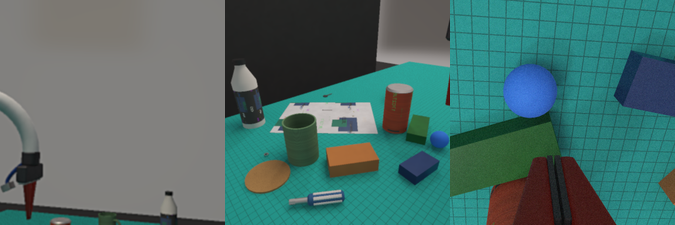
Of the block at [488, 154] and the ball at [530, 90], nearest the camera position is the ball.
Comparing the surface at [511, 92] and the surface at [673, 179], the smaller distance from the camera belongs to the surface at [511, 92].
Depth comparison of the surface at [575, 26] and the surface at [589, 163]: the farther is the surface at [589, 163].
